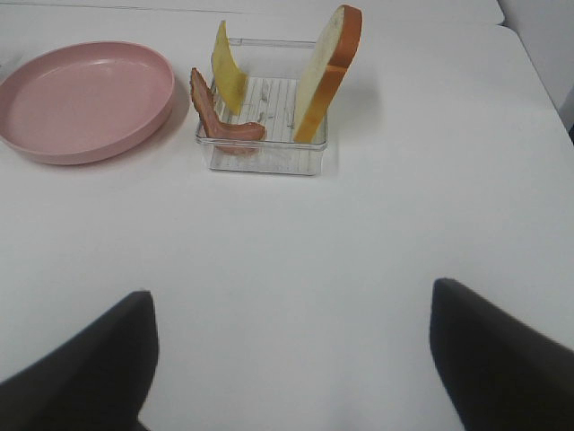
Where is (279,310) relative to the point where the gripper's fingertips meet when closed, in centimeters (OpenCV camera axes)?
(-0.7, 6.3, 25.8)

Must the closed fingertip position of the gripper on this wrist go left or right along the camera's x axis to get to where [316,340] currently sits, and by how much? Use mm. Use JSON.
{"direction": "right", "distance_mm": 23}

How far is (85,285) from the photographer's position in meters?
0.394

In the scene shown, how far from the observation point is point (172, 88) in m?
0.525

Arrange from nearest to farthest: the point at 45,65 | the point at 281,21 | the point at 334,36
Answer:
the point at 334,36 → the point at 45,65 → the point at 281,21

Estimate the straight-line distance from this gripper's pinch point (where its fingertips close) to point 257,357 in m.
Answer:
0.252

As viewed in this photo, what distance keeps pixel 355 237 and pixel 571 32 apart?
370 millimetres

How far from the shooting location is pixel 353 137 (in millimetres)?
517

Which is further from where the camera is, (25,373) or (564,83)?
(564,83)

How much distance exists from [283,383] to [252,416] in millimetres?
32

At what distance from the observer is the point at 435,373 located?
34.6 centimetres

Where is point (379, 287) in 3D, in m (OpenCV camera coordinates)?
(0.081, 0.078, 0.393)

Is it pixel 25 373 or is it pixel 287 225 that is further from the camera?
pixel 287 225

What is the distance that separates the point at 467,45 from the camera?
640 millimetres

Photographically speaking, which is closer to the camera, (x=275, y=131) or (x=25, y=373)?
(x=25, y=373)

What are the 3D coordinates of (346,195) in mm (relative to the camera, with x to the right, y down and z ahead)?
(62, -3, 462)

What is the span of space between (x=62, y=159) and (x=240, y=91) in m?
0.220

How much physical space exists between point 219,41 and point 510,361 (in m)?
0.492

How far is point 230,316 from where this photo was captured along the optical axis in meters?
0.375

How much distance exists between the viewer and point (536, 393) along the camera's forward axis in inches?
2.94

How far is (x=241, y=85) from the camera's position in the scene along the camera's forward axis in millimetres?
568

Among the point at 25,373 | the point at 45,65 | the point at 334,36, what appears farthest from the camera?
the point at 45,65

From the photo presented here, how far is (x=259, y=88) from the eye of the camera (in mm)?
576

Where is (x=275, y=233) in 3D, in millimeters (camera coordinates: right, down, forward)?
(-11, 34, 430)

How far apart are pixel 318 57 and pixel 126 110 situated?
236 millimetres

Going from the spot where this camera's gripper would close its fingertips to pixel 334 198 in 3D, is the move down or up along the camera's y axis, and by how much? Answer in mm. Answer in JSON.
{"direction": "up", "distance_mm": 31}
